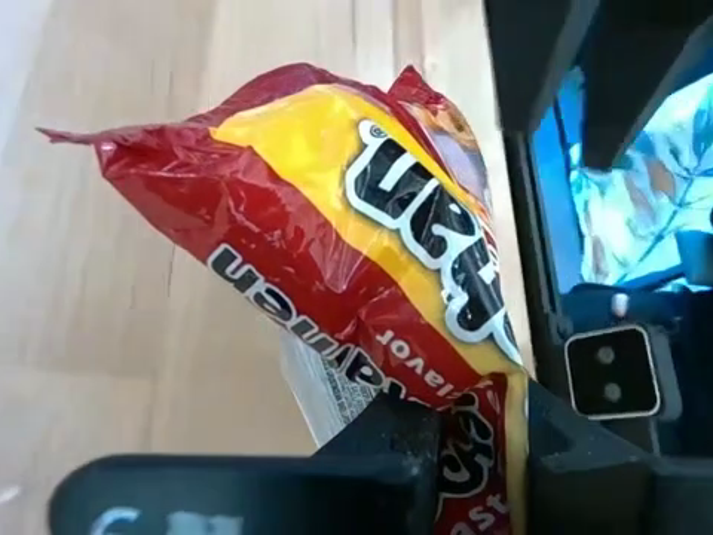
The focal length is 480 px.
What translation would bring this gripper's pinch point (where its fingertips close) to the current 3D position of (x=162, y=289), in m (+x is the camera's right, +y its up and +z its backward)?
(-0.080, 0.013, -0.047)

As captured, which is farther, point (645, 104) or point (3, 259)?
point (645, 104)

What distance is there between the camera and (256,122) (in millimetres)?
77

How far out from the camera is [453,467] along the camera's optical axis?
0.07 meters

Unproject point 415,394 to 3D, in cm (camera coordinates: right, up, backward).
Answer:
(0.9, -2.0, -7.4)

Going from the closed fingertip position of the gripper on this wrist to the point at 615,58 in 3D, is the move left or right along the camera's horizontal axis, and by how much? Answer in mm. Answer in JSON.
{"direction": "right", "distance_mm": 74}

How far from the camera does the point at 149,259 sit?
0.15 meters

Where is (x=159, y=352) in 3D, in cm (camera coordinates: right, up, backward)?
(-5.8, -2.6, -14.9)

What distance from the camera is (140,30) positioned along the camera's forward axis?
0.581 ft

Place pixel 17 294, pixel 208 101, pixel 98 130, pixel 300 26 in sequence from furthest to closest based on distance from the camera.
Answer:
pixel 300 26, pixel 208 101, pixel 98 130, pixel 17 294

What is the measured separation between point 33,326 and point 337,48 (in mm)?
179

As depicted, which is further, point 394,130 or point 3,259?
point 3,259

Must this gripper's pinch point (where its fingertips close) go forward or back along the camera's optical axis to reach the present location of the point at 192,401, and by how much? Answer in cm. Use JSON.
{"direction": "forward", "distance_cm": 4.3}

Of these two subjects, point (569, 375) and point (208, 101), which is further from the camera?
point (569, 375)

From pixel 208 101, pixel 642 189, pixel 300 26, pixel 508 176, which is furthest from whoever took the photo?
pixel 642 189

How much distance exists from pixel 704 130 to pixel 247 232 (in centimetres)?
200.5

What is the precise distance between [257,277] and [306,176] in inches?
0.68

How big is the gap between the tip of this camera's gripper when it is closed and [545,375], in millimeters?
166

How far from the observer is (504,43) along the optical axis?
0.13m

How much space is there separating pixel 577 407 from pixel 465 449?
0.18m

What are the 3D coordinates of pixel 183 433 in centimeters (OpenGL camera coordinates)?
(-5.1, -4.9, -14.6)

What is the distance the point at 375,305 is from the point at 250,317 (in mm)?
103

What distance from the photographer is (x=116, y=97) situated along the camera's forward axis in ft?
0.54

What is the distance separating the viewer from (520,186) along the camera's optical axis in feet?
0.97

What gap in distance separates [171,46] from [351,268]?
151mm

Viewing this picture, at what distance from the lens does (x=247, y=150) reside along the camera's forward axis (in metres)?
0.07

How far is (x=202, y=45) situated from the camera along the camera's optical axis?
19.1 centimetres
